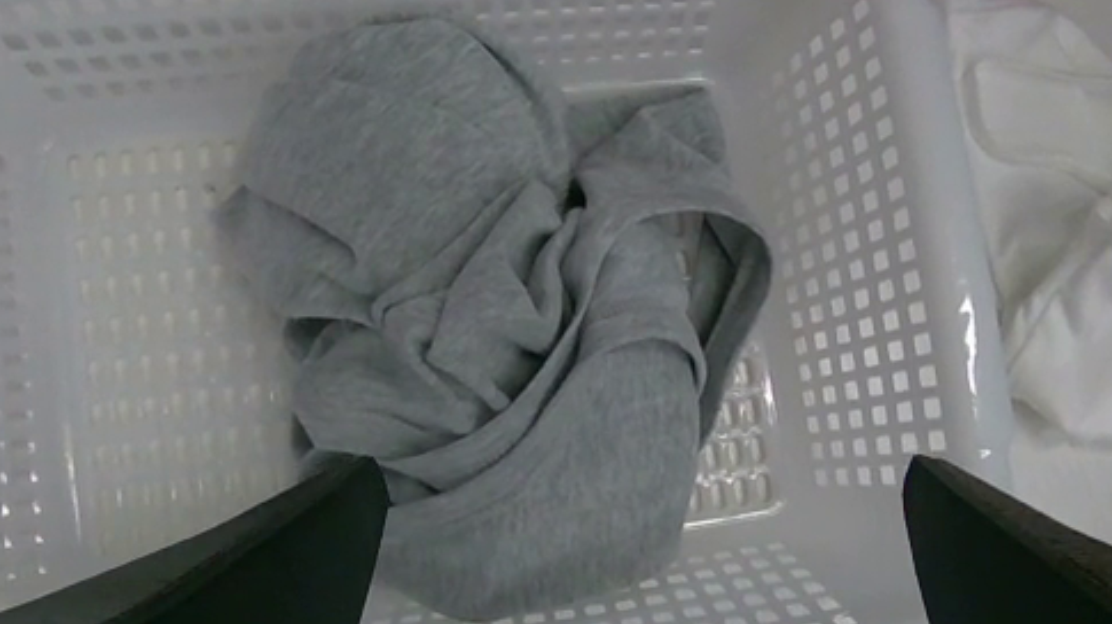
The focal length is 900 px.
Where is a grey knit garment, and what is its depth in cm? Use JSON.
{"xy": [466, 239], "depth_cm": 26.6}
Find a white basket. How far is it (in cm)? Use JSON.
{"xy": [113, 5], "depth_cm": 29.0}
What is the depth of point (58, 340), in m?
0.329
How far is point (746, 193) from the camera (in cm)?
37.4
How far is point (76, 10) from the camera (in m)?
0.288
